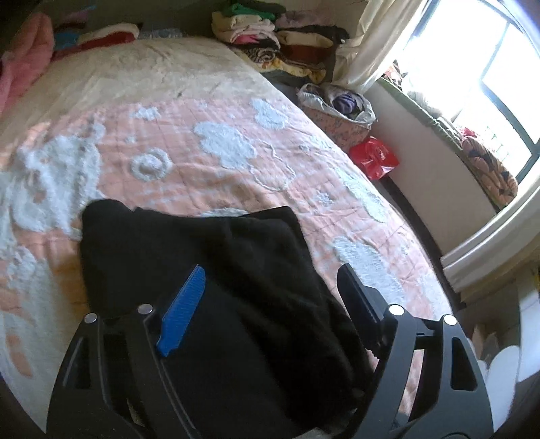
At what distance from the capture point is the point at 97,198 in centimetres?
19.0

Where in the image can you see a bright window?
[473, 68]

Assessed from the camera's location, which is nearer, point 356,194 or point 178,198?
point 178,198

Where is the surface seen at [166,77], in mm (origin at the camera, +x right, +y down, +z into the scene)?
(-307, -410, 460)

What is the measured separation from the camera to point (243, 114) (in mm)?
422

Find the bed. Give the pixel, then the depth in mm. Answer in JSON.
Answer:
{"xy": [208, 111], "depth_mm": 390}

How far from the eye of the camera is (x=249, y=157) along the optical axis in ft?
1.064

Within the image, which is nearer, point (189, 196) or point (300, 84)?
point (189, 196)

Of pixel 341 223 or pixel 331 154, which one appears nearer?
pixel 341 223

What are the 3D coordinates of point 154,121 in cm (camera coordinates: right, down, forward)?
(-21.3, -17.4, 31.3)

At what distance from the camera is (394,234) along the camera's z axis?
1.113ft

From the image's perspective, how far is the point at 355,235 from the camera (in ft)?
0.983

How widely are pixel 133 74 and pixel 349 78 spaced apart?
1.332 meters

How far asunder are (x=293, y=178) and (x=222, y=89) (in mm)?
373

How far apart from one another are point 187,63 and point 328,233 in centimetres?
75.9

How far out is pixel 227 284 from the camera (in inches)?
6.61

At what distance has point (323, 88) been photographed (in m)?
1.230

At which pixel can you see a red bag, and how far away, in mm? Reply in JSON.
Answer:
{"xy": [373, 156], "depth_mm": 1301}

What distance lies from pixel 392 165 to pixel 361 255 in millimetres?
1334

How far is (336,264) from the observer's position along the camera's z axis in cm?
25.4

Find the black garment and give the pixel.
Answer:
[189,256]
